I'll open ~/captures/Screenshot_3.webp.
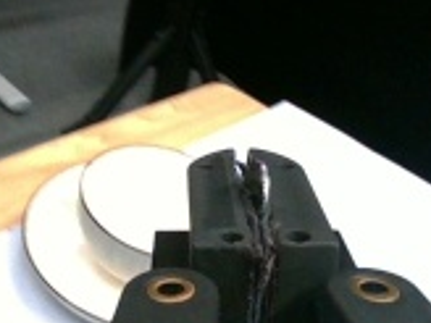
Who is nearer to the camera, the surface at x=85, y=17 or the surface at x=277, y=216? That would be the surface at x=277, y=216.
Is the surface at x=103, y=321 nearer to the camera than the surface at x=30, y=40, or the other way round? The surface at x=103, y=321 is closer.
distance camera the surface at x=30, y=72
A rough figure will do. It's about 6 feet away.
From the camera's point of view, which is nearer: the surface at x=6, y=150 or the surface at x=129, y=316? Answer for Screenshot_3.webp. The surface at x=129, y=316 is closest.
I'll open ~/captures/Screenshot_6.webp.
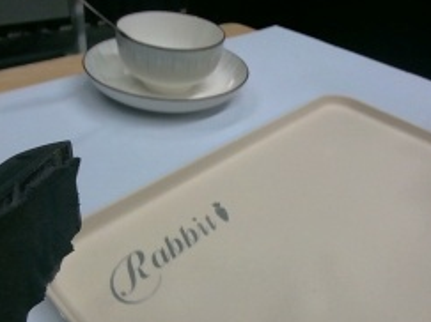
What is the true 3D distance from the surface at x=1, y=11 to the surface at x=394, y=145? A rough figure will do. It comes to 6 feet.
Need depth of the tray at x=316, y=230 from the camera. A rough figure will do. It's 1 foot away.
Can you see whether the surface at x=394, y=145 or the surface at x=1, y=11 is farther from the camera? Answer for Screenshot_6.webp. It's the surface at x=1, y=11.
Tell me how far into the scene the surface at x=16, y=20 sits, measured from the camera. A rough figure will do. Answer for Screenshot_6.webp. The camera is 5 feet from the surface at x=16, y=20.
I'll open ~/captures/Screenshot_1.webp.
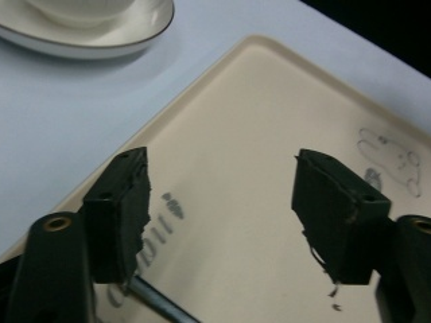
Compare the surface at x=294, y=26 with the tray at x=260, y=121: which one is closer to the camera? The tray at x=260, y=121 sits closer.
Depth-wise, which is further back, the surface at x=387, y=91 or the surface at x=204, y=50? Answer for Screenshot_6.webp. The surface at x=387, y=91 lies farther out.
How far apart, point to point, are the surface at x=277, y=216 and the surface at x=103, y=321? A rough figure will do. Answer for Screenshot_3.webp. 1 foot
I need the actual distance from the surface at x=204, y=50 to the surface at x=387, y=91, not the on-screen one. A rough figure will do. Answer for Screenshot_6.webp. Roughly 1 foot.
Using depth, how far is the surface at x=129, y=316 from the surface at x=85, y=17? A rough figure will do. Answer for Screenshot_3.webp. Best guess: 8 feet.
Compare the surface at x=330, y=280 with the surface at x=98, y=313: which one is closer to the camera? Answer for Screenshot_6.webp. It looks like the surface at x=98, y=313 is nearer.
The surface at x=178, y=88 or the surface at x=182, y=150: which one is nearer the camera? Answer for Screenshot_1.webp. The surface at x=182, y=150 is closer.
